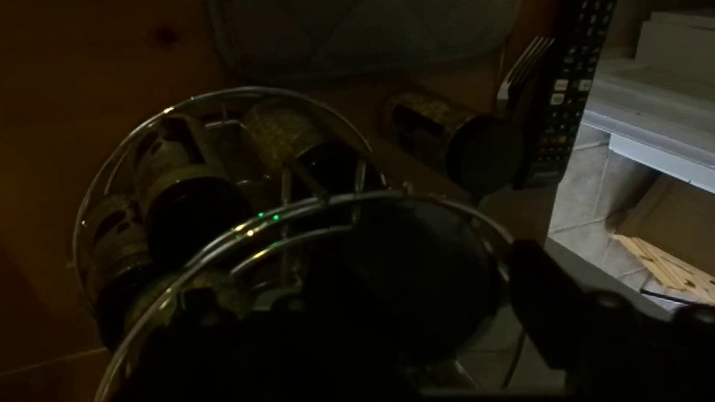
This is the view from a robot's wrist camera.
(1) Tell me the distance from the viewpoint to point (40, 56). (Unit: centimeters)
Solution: Roughly 25.4 cm
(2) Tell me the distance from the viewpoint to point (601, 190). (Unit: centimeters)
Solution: Roughly 181.6 cm
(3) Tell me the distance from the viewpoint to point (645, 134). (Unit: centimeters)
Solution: Roughly 140.1 cm
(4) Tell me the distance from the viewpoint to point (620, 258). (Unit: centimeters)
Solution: Roughly 203.4 cm
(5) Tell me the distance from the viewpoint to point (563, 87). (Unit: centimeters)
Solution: Roughly 39.0 cm
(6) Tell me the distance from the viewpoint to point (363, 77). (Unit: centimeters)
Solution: Roughly 33.7 cm
